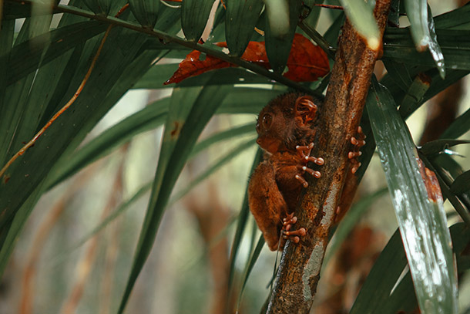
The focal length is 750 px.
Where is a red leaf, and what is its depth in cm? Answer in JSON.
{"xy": [255, 52], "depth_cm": 51.3}
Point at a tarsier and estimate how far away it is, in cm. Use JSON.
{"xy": [287, 165], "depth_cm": 57.4}
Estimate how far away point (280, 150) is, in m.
0.588
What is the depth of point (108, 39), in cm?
48.1
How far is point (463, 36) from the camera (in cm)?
42.1
